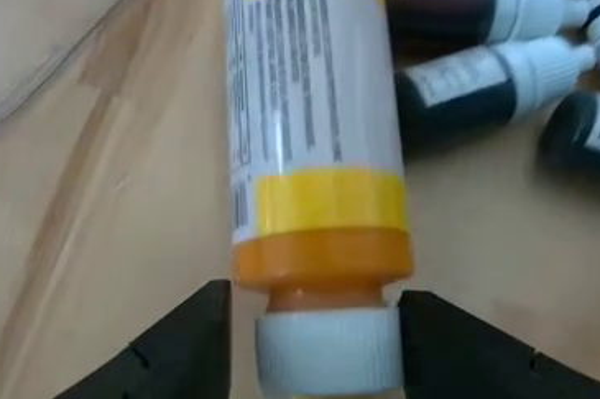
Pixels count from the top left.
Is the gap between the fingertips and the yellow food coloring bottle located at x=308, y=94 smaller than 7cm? yep
